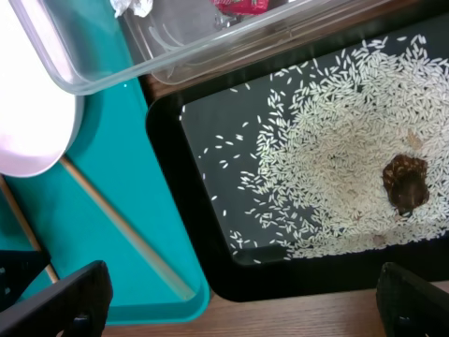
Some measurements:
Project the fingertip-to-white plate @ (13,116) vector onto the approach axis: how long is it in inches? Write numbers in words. nine inches
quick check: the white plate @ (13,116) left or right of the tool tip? left
